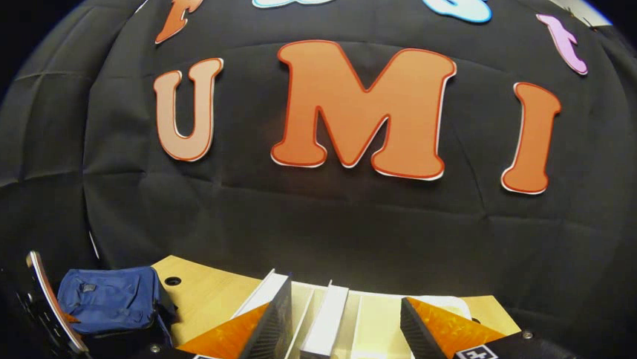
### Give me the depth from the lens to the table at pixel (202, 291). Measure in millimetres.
524 mm

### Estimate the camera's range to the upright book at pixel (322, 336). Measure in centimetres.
17.8 cm

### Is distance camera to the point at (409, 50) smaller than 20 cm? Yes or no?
no

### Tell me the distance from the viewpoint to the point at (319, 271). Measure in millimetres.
570 mm

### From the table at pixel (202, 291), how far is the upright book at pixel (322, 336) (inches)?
19.9 in

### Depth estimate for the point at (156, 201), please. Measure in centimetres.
64.1 cm

